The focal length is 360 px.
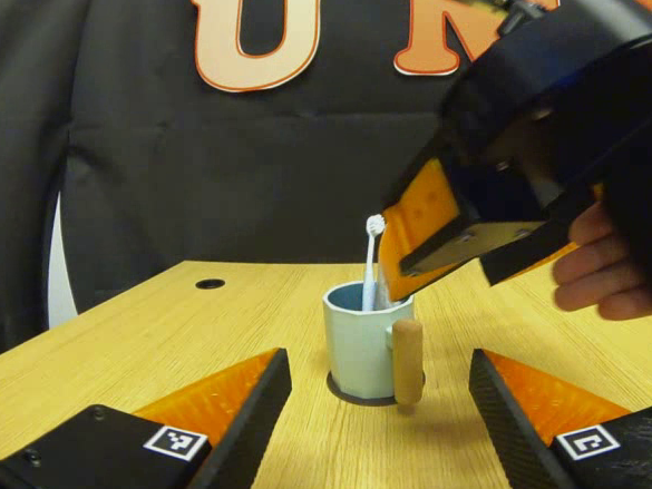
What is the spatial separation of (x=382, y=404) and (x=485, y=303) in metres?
0.135

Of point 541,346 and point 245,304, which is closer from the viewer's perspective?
point 541,346

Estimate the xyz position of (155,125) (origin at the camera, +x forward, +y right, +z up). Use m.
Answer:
(0.312, -0.176, 0.128)

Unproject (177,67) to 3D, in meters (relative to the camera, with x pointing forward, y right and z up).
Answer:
(0.292, -0.155, 0.190)

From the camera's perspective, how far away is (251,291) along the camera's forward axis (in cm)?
29.7

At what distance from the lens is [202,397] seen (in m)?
0.103

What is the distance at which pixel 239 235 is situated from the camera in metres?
0.352

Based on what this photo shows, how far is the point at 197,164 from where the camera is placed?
0.325m

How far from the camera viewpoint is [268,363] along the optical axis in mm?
133

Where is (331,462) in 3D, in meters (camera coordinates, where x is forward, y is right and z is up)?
(0.117, -0.002, -0.099)

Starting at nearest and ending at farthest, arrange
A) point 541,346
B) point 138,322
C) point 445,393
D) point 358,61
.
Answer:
point 445,393 < point 541,346 < point 138,322 < point 358,61

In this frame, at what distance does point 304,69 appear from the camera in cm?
27.9

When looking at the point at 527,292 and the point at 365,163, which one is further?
the point at 365,163

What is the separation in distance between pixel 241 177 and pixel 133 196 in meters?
0.122

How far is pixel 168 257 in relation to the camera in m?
0.366

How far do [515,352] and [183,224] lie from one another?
0.322 meters

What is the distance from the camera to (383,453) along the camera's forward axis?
12.0cm

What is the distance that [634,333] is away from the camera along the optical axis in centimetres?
15.6

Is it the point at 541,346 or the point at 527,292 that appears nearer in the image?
the point at 541,346

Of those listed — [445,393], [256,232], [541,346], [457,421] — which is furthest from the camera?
[256,232]

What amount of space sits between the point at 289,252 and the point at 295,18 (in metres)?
0.255

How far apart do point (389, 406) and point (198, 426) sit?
95 mm

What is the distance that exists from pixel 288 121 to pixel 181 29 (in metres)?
0.166
